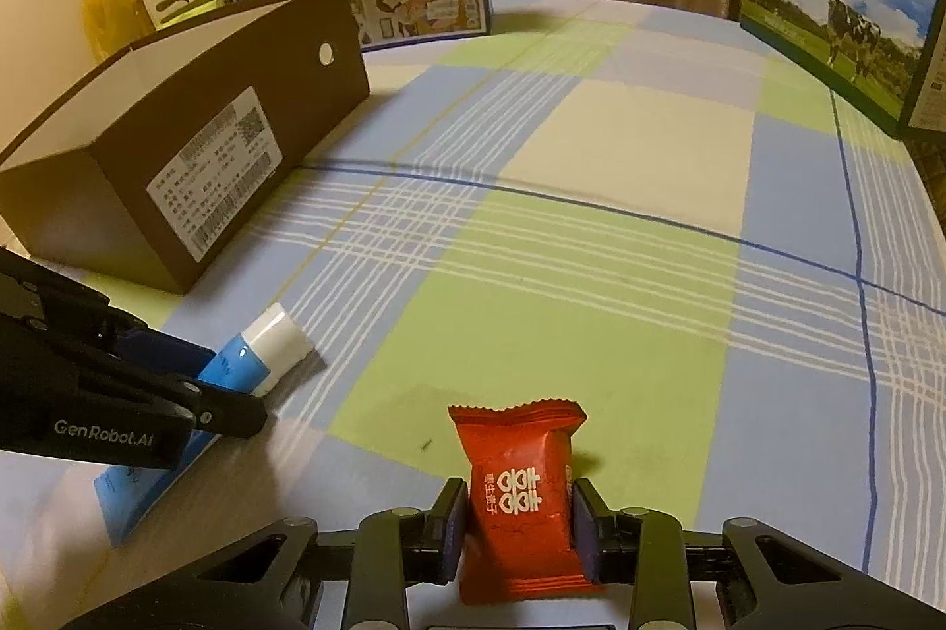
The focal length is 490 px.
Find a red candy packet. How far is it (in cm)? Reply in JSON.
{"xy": [520, 555], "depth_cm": 12.8}
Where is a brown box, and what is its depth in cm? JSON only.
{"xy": [136, 176], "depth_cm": 18.6}
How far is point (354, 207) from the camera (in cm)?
28.1
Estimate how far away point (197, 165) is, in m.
0.225
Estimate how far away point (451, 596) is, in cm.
14.5
